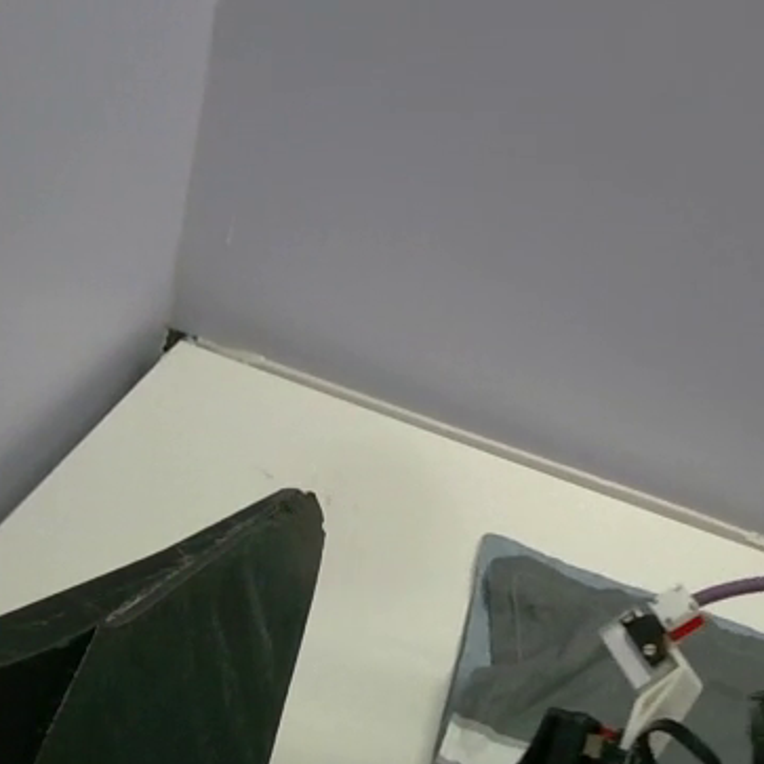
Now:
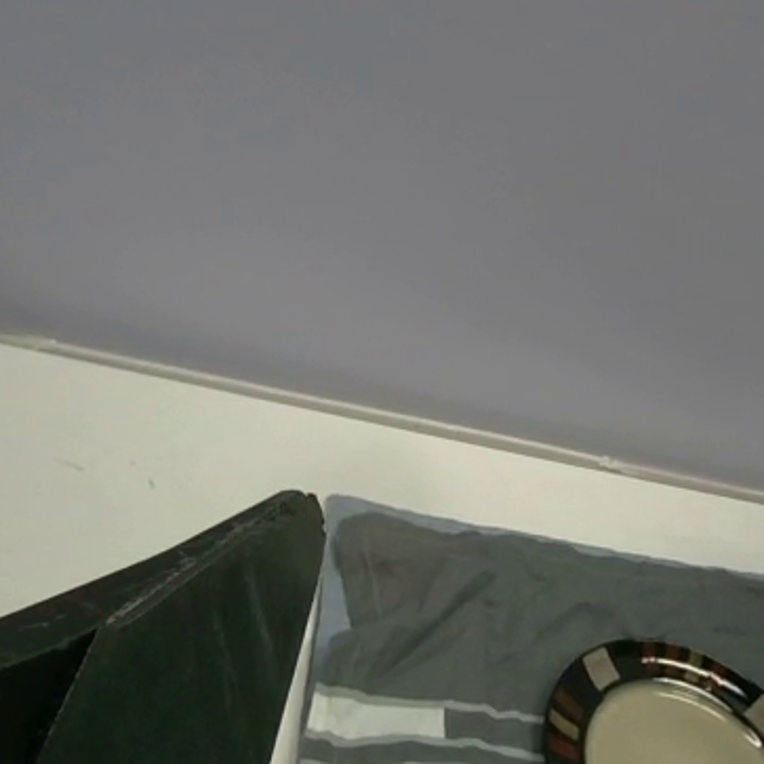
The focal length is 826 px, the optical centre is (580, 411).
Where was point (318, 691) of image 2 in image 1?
[454, 721]
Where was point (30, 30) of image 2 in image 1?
[290, 86]
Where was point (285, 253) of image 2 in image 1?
[475, 299]
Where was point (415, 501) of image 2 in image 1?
[564, 551]
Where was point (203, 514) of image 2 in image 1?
[370, 533]
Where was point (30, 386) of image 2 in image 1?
[239, 395]
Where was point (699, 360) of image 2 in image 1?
out of view
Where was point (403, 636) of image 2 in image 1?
[539, 682]
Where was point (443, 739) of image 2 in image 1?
out of view
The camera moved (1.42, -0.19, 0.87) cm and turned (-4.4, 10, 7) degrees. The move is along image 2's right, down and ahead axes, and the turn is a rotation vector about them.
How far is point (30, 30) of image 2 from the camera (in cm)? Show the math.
Same point in image 1: (290, 86)
Lens distortion: too large to triangulate
Depth ≈ 57.1 cm
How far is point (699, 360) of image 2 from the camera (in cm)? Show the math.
Same point in image 1: out of view, so can't triangulate
Depth ≈ 83.2 cm
